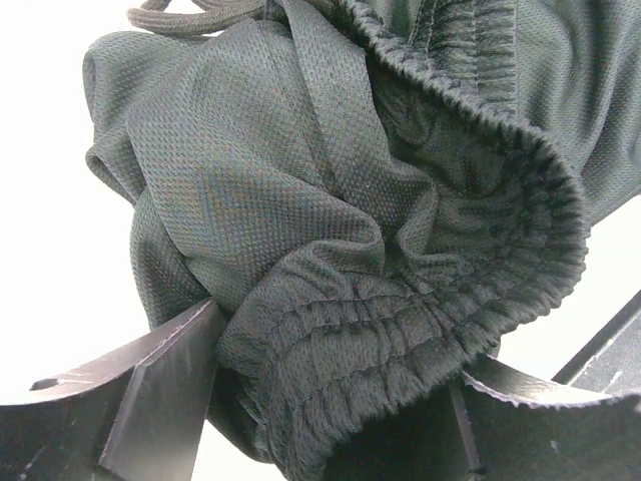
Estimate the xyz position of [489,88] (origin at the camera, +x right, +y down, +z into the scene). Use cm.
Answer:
(5.6, -5.3, 13.3)

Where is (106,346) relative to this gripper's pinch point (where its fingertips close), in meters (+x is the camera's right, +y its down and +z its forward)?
(-0.087, 0.020, 0.019)

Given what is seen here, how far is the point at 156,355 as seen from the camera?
8.9cm

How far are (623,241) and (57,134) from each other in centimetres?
29.2

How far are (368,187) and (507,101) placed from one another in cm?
6.1

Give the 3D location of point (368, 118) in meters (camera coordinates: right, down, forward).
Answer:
(0.012, -0.035, 0.109)

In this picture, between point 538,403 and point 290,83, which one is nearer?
point 538,403

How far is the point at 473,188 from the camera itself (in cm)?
12.0

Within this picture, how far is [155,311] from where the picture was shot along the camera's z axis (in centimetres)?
12.9

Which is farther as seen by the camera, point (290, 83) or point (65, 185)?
point (65, 185)

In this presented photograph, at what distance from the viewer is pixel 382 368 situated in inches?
3.42

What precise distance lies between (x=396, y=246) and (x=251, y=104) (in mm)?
59

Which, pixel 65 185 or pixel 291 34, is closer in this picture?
pixel 291 34

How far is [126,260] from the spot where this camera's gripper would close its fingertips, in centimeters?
8.3

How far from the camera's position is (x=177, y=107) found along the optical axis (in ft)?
0.351

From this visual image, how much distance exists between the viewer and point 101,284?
16.7cm

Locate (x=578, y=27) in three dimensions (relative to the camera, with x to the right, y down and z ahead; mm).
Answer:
(108, -93, 166)

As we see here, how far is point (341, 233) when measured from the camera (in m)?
0.115

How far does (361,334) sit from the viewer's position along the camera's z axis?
0.095 metres

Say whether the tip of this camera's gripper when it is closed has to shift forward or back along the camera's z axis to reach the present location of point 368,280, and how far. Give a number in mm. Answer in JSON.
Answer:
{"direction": "back", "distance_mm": 37}

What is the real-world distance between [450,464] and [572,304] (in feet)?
0.581

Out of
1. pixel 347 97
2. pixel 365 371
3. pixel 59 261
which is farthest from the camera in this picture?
pixel 59 261

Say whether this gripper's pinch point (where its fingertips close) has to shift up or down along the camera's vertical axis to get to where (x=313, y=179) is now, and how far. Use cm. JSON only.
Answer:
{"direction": "up", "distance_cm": 4.3}

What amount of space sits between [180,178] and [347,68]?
0.181 ft

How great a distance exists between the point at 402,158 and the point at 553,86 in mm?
91

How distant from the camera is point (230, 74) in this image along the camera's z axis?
0.359ft

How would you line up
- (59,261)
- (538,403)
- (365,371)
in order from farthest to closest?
(59,261)
(365,371)
(538,403)
